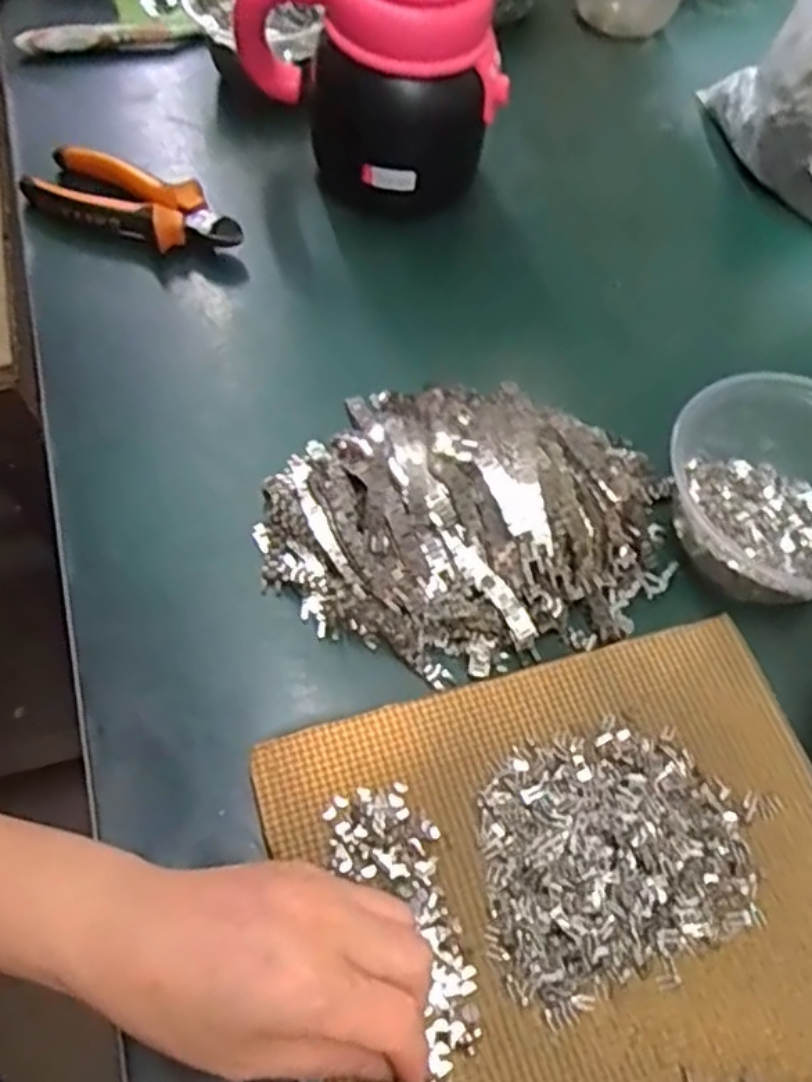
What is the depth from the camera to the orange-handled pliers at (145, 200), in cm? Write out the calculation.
Edge pixels: (21, 177), (242, 244)
Physical span across the line of sight ≈ 15.3 cm
Apparent span = √((242 − 21)² + (244 − 177)²) = 231 px
Focal length ≈ 830 px
Distance = focal length × physical span / apparent span = 830 × 15.3 / 231 = 55.0 cm
